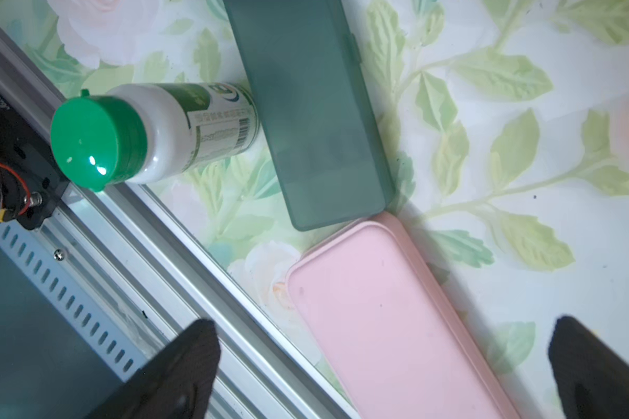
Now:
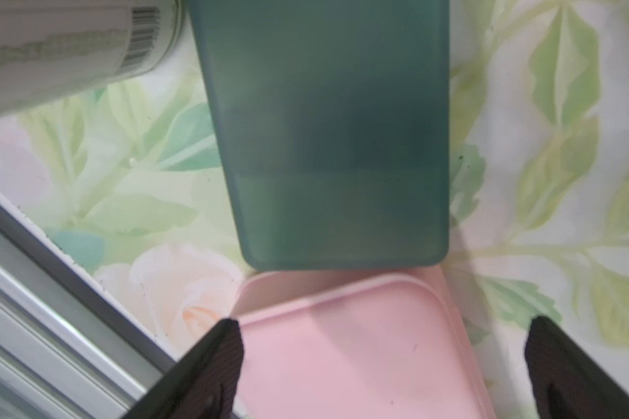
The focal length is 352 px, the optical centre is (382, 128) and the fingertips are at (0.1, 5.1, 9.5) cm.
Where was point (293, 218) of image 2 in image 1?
[313, 200]
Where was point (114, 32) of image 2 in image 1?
[233, 129]
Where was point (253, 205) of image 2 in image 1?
[295, 197]
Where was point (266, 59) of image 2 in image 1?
[290, 127]
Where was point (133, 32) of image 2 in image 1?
[240, 129]
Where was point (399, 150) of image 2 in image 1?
[352, 155]
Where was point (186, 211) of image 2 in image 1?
[269, 220]
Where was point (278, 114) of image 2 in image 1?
[299, 151]
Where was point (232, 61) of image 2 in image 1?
[278, 130]
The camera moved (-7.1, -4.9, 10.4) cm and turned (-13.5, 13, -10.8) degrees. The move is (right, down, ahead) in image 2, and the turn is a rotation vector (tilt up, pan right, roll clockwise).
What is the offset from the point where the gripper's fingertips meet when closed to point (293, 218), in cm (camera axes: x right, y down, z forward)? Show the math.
Same point in image 1: (313, 200)
Lens distortion: small
Corrected for the turn = (313, 200) rotated by (13.5, -13, 10.8) degrees = (221, 96)
Disparity in y = 96 - 218 = -122 px
Pixels from centre = 96 - 128 = -32 px
Depth = (focal length · move down - pixels from centre · move ahead) / disparity = (352 · (-4.9) - (-32) · 10.4) / (-122) = (-1724.8 - (-332.8)) / (-122) = -1392 / (-122) = 11.4 cm
Right of the camera ≈ -2.9 cm
Down from the camera ≈ 2.7 cm
From the fingertips = (right, down, depth) - fingertips = (-2.9, 2.7, 11.4) - (0.1, 5.1, 9.5) = (-3.0, -2.4, 1.9) cm
Would the fingertips close on that exact spot? no
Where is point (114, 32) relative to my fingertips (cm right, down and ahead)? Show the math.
Same point in image 1: (233, 129)
Lens distortion: small, but non-square pixels can throw off triangulation
Depth by eye ≈ 9.1 cm
Right of the camera ≈ -6.9 cm
Down from the camera ≈ -2.3 cm
From the fingertips = (right, down, depth) - fingertips = (-6.9, -2.3, 9.1) - (0.1, 5.1, 9.5) = (-7.0, -7.4, -0.4) cm
Would the fingertips close on that exact spot? no
